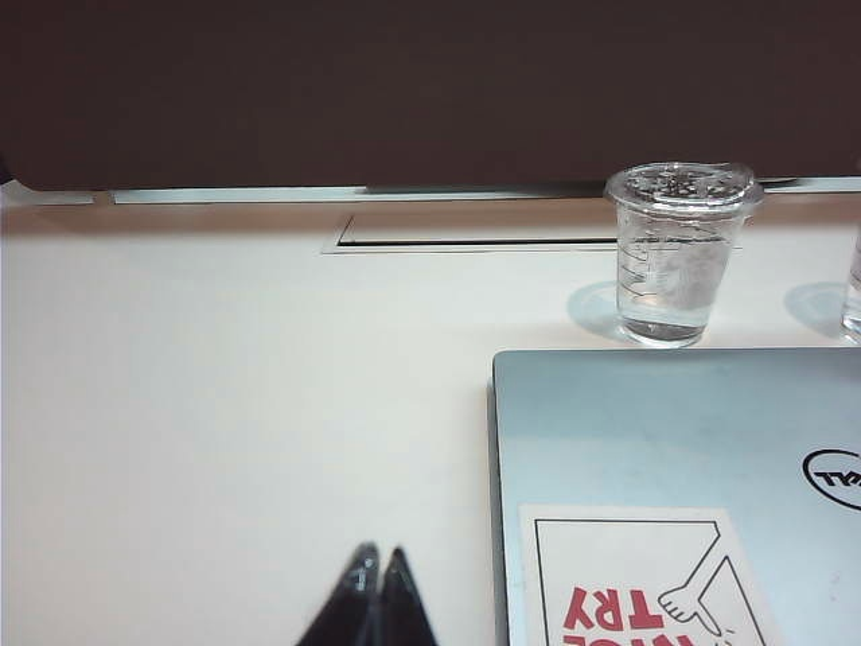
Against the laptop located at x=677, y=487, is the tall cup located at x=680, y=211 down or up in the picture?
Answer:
up
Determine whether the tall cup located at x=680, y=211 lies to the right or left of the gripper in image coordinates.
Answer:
right
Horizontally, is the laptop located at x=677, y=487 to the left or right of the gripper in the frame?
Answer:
right
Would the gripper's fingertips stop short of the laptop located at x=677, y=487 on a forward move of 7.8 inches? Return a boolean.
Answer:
false
